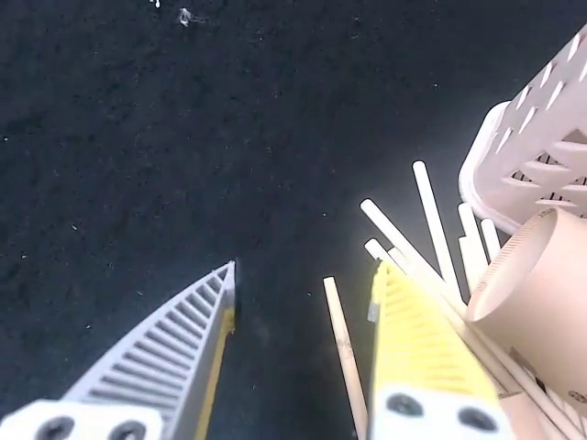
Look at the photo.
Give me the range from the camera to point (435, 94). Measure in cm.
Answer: 23.3 cm
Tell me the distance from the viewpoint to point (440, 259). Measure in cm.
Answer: 19.7 cm
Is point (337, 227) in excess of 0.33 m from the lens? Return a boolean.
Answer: False
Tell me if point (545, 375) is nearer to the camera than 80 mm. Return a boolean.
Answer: False
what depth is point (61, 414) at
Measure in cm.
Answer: 7.0 cm
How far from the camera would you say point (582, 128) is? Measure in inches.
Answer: 5.6 in
